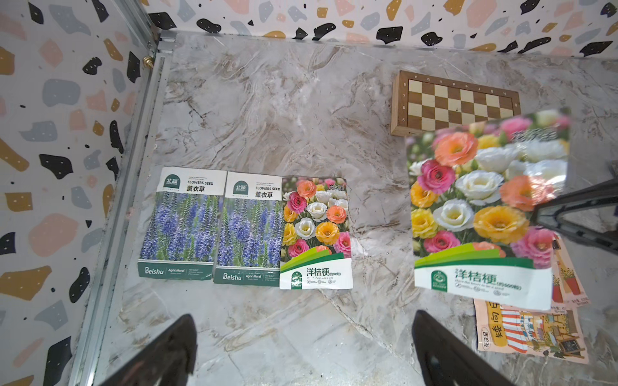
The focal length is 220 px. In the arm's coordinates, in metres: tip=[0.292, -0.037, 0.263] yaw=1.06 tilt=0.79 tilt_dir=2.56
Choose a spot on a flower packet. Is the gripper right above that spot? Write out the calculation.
Flower packet: at (315, 233)
Where the gripper would land: (293, 291)
Offset right in the picture ~ 0.035 m
Offset up in the picture ~ 0.083 m
Picture right, in the arm's axes = (cos(yaw), sin(yaw)) = (cos(1.06), sin(1.06)) = (0.489, 0.872)
Picture up, in the arm's axes = (-sin(yaw), cos(yaw)) = (-0.872, 0.489)
Move = offset right * picture right + offset up * picture up = 0.035 * (0.489, 0.872) + 0.083 * (-0.872, 0.489) = (-0.055, 0.071) m
New position = tip + move = (0.292, -0.037) + (-0.055, 0.071) = (0.237, 0.034) m
Distance to move = sqrt((-0.055)**2 + 0.071**2) = 0.090 m
Lined up (within 0.02 m)? 0.090 >= 0.02, so no
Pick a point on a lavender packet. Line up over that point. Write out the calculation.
Lavender packet: at (182, 226)
Where the gripper would land: (293, 291)
Offset right in the picture ~ -0.178 m
Offset up in the picture ~ 0.091 m
Picture right, in the arm's axes = (cos(yaw), sin(yaw)) = (cos(1.06), sin(1.06)) = (0.489, 0.872)
Picture up, in the arm's axes = (-sin(yaw), cos(yaw)) = (-0.872, 0.489)
Move = offset right * picture right + offset up * picture up = -0.178 * (0.489, 0.872) + 0.091 * (-0.872, 0.489) = (-0.166, -0.111) m
New position = tip + move = (0.292, -0.037) + (-0.166, -0.111) = (0.126, -0.148) m
Distance to move = sqrt((-0.166)**2 + (-0.111)**2) = 0.200 m
Lined up before moving (within 0.02 m)? 0.200 >= 0.02, so no
